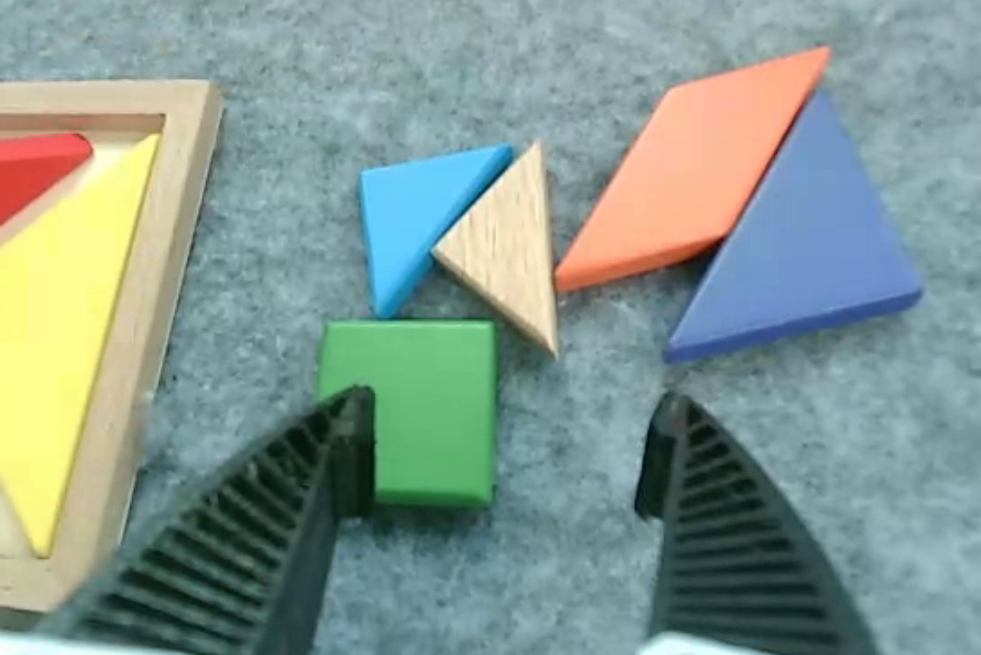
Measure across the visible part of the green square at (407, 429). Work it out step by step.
True size: about 3.4 cm
Endpoints: (407, 322), (407, 502)
Size in the image = 502 - 322 = 180 px
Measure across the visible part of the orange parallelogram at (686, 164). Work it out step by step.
True size: about 2.5 cm
Endpoints: (638, 135), (745, 201)
Size in the image = sqrt((745 - 638)^2 + (201 - 135)^2) = 126 px
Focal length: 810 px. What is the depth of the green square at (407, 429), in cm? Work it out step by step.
Depth = focal length * true size / size in the image = 810 * 3.4 / 180 = 15.3 cm
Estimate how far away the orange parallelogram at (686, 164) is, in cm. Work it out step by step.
Depth = focal length * true size / size in the image = 810 * 2.5 / 126 = 16.1 cm
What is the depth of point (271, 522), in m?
0.093
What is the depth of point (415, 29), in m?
0.200
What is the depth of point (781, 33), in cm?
18.0
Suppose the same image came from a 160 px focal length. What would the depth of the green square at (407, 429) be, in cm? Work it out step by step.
Depth = focal length * true size / size in the image = 160 * 3.4 / 180 = 3.0 cm
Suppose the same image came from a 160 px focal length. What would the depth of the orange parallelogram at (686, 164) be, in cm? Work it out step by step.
Depth = focal length * true size / size in the image = 160 * 2.5 / 126 = 3.2 cm
